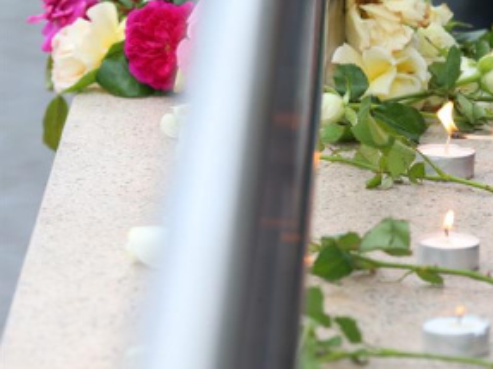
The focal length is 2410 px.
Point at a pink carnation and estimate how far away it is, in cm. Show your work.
Position in the image: (155, 42)
Edge pixels: (148, 83), (162, 0)
Apparent span = sqrt((162 - 148)**2 + (83 - 0)**2) = 84 px
Real span ~ 6.4 cm
Depth = focal length * real span / apparent span = 2410 * 6.4 / 84 = 183.6 cm
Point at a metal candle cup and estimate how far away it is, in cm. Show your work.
Position in the image: (457, 335)
Edge pixels: (425, 335), (488, 337)
Apparent span = sqrt((488 - 425)**2 + (337 - 335)**2) = 63 px
Real span ~ 3.5 cm
Depth = focal length * real span / apparent span = 2410 * 3.5 / 63 = 133.9 cm
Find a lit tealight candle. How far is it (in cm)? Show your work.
Position in the image: (449, 150)
Edge pixels: (438, 110), (457, 175)
Apparent span = sqrt((457 - 438)**2 + (175 - 110)**2) = 68 px
Real span ~ 4.6 cm
Depth = focal length * real span / apparent span = 2410 * 4.6 / 68 = 163.0 cm
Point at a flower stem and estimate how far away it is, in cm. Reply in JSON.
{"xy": [466, 181], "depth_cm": 161.9}
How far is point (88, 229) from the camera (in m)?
1.520
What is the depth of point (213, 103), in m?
1.043
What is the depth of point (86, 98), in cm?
185.4
